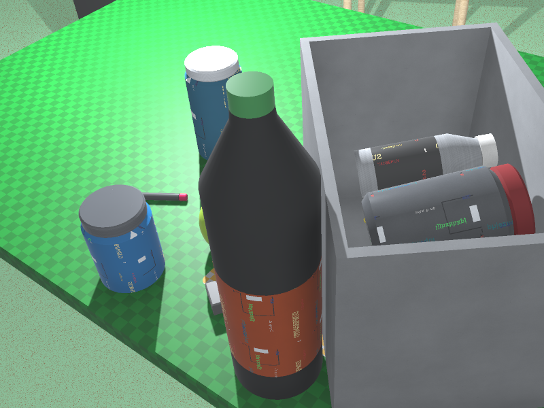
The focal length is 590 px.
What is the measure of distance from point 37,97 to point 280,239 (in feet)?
2.345

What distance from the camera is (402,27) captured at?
1.064 meters

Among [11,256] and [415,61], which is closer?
[415,61]

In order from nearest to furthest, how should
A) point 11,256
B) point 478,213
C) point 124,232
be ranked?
1. point 478,213
2. point 124,232
3. point 11,256

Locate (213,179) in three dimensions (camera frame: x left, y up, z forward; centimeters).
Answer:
(4.0, 1.7, 39.7)

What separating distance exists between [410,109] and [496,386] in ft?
0.997

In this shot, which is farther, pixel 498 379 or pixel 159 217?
pixel 159 217

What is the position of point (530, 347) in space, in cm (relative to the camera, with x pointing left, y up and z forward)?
(-20.1, -11.1, 45.8)

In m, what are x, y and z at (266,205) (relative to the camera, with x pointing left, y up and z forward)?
(0.004, -0.001, 0.386)

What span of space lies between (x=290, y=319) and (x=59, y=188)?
1.503 feet

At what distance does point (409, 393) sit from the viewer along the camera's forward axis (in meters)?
0.498

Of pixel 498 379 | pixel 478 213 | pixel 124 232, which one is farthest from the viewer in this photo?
pixel 124 232

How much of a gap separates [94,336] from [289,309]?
103.9 cm

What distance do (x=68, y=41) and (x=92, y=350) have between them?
2.252 feet

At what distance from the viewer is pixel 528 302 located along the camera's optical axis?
16.48 inches

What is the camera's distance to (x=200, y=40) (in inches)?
42.40

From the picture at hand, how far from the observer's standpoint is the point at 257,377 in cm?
52.6

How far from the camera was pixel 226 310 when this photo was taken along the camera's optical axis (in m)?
0.484

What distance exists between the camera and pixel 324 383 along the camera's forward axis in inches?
21.91

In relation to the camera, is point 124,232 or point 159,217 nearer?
point 124,232

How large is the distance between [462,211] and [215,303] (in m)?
0.288

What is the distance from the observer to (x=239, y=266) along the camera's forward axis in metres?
0.424

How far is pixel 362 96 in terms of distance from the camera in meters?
0.637
